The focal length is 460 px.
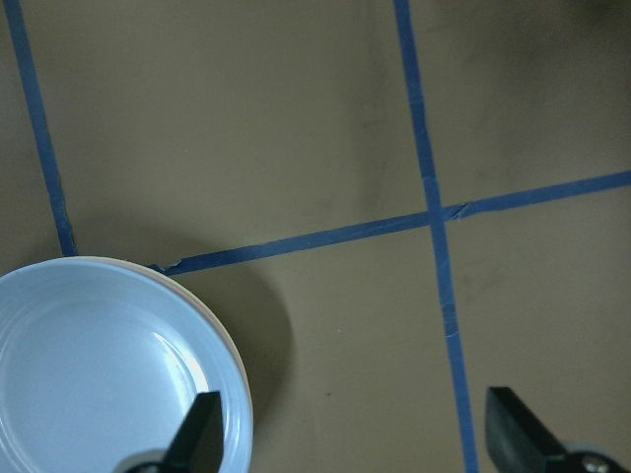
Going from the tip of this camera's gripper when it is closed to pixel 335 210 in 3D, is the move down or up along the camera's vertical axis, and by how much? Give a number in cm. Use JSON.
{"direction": "up", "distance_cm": 7.5}

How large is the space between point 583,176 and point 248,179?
0.228m

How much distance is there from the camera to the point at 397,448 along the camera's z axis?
1.078 ft

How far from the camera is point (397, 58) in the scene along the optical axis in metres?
0.301

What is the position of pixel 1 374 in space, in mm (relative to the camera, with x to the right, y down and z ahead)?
(-209, 92, 301)

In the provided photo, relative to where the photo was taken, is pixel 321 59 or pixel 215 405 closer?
pixel 215 405

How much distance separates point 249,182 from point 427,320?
0.155 metres

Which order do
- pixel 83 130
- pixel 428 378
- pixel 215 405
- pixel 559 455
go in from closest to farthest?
pixel 559 455, pixel 215 405, pixel 83 130, pixel 428 378

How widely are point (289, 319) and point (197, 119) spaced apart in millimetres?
147

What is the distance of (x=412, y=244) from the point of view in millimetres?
314

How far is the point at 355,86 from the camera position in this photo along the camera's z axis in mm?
302

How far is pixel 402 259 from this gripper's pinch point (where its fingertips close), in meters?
0.167

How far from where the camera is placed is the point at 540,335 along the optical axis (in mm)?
323

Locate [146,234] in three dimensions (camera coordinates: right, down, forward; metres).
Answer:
(-0.115, -0.002, 0.307)

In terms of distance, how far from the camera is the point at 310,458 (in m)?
0.328

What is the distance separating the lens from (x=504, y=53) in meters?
0.303

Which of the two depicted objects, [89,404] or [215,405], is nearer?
[215,405]

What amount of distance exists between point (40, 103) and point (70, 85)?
0.023 metres

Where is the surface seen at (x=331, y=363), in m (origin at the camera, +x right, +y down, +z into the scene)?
(0.010, 0.089, 0.321)

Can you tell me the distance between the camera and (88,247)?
30.7 centimetres

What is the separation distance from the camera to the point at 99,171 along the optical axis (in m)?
0.302

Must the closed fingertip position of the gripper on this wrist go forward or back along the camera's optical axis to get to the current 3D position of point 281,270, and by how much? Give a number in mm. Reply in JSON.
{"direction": "forward", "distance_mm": 153}

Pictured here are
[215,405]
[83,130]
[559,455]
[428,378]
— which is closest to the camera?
[559,455]

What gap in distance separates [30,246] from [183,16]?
7.19 inches

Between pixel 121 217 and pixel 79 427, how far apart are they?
0.480ft

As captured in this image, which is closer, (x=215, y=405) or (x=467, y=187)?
(x=215, y=405)

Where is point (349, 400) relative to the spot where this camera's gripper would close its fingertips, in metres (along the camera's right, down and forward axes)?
(0.011, 0.058, 0.164)
